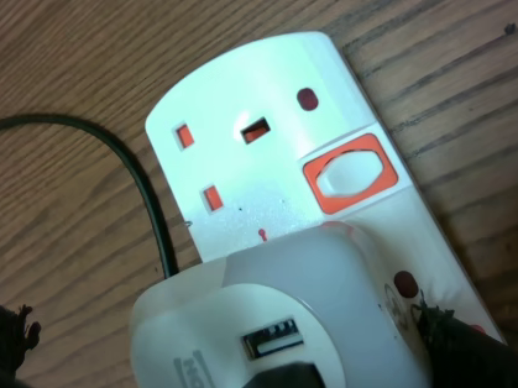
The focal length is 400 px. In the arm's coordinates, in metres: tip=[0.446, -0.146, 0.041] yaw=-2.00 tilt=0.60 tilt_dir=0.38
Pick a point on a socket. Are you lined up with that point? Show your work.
Socket: pixel (254, 163)
Spot straight below the gripper: (219, 328)
Error right in the image ≈ -0.002 m
Error up in the image ≈ 0.040 m
Image right, in the arm's axes = (cos(yaw), sin(yaw)) = (cos(-2.00), sin(-2.00)) = (-0.416, -0.909)
Image up, in the arm's axes = (-sin(yaw), cos(yaw)) = (0.909, -0.416)
Move = error right × image right + error up × image up = -0.002 × (-0.416, -0.909) + 0.040 × (0.909, -0.416) = (0.037, -0.015) m
Goal = tip + move = (0.446, -0.146) + (0.037, -0.015) = (0.483, -0.161) m
Distance to move = √(0.037² + (-0.015)²) = 0.040 m
Lined up (within 0.02 m)? 0.040 ≥ 0.02, so no
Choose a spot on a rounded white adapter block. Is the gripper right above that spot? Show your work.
Rounded white adapter block: pixel (260, 313)
Spot straight below the gripper: (219, 328)
Error right in the image ≈ 0.014 m
Error up in the image ≈ 0.008 m
Image right, in the arm's axes = (cos(yaw), sin(yaw)) = (cos(-2.00), sin(-2.00)) = (-0.416, -0.909)
Image up, in the arm's axes = (-sin(yaw), cos(yaw)) = (0.909, -0.416)
Move = error right × image right + error up × image up = 0.014 × (-0.416, -0.909) + 0.008 × (0.909, -0.416) = (0.001, -0.016) m
Goal = tip + move = (0.446, -0.146) + (0.001, -0.016) = (0.447, -0.162) m
Distance to move = √(0.001² + (-0.016)²) = 0.016 m
Lined up (within 0.02 m)? 0.016 < 0.02, so yes
